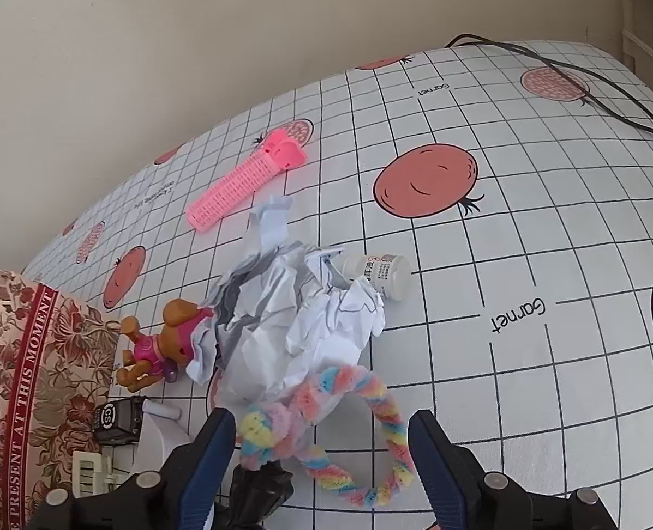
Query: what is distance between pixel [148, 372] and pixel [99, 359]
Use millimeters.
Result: 93 millimeters
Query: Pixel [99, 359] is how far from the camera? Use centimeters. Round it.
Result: 23 centimeters
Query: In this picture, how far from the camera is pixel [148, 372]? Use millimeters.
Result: 178 millimeters
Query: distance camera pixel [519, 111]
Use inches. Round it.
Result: 8 inches
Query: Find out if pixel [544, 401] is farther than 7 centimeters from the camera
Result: yes
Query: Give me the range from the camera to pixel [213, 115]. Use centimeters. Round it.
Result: 44 centimeters
